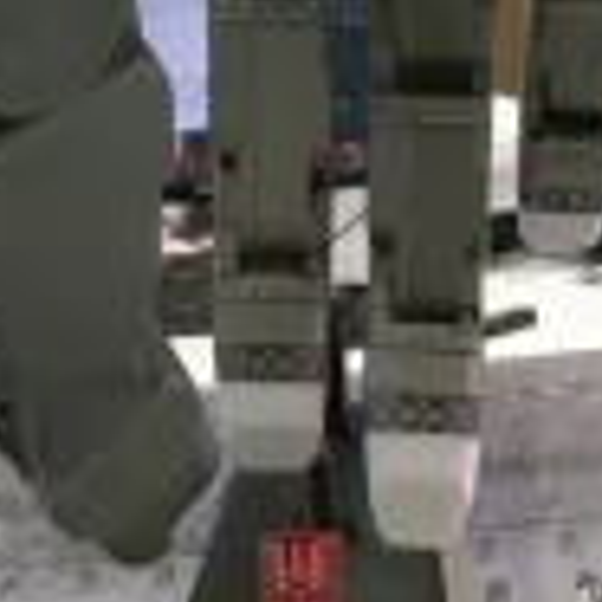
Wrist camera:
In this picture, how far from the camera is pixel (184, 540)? 0.287 m
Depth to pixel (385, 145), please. 0.139 m
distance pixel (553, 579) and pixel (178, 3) 0.912 m
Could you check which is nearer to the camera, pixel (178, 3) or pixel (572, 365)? Pixel (572, 365)
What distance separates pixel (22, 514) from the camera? 0.323 m
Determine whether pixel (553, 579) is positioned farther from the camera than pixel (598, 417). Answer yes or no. No
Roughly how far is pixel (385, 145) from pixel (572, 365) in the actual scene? 0.582 m
